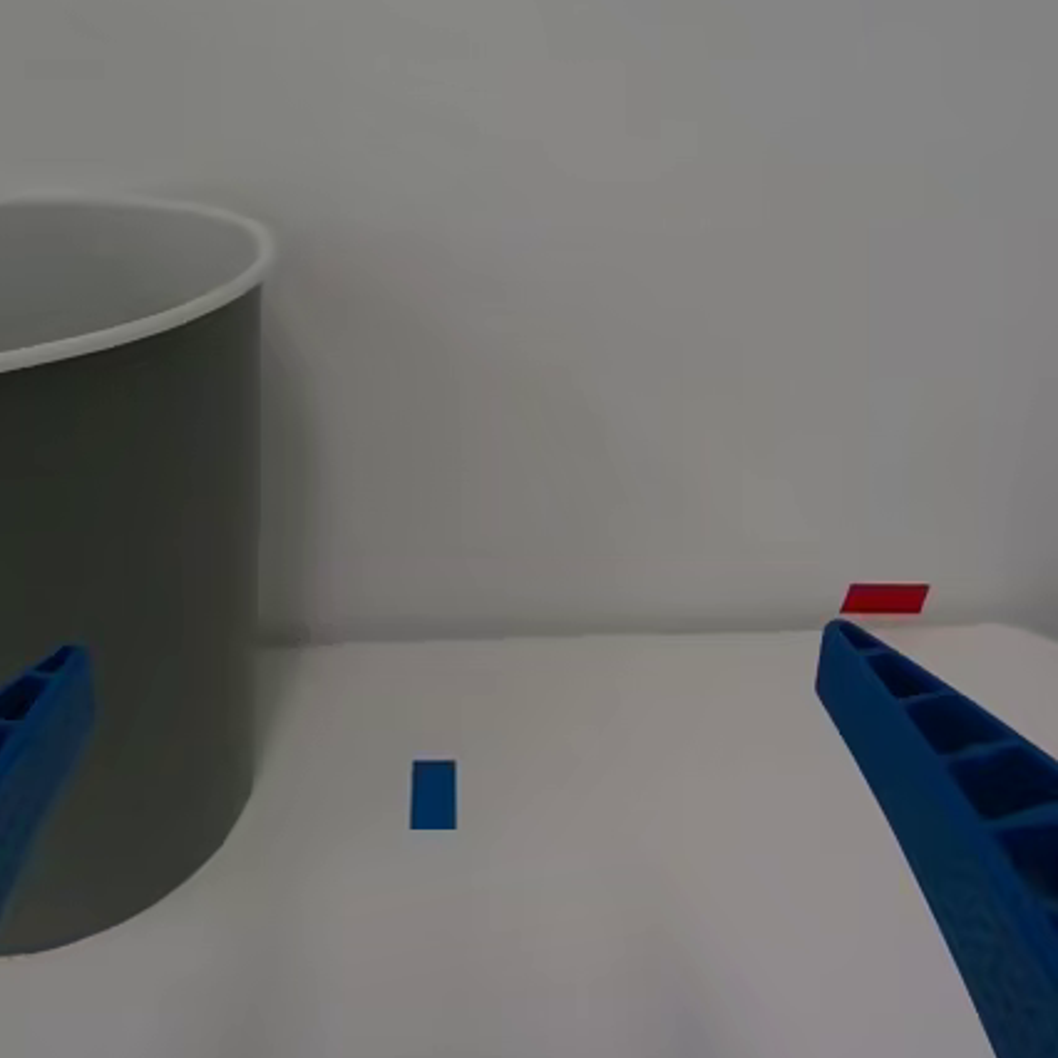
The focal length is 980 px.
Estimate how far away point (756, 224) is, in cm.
43.0
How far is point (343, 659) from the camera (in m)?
0.493
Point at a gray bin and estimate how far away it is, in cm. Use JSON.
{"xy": [53, 577], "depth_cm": 28.1}
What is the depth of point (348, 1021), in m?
0.317
